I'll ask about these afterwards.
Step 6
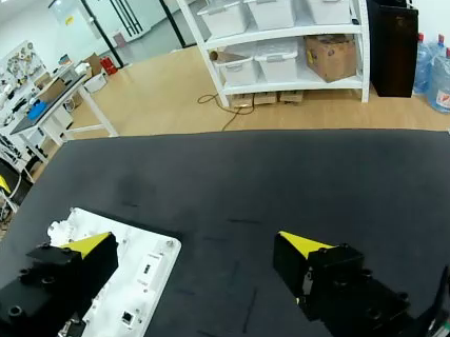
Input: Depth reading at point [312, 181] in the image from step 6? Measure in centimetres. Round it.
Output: 30
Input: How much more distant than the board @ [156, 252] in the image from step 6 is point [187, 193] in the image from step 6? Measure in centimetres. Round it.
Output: 6
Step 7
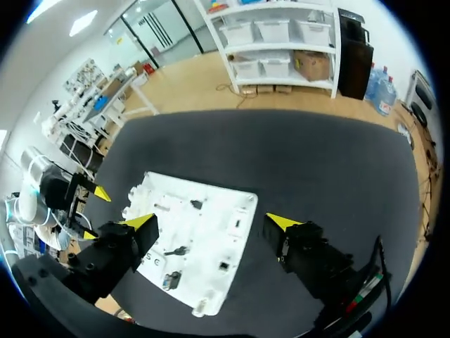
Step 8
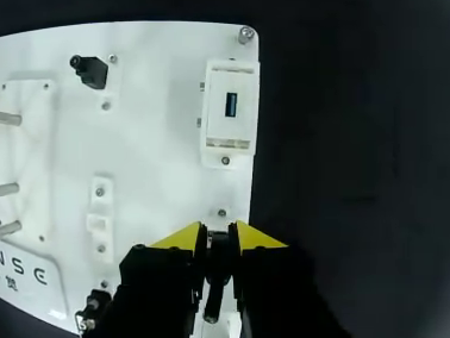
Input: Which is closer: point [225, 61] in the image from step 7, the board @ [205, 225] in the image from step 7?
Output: board @ [205, 225] in the image from step 7
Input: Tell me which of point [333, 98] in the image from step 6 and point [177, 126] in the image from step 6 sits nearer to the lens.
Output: point [333, 98] in the image from step 6
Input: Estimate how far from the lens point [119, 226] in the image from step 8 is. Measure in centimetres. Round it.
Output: 15
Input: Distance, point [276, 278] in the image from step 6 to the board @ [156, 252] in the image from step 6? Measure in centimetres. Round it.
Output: 17
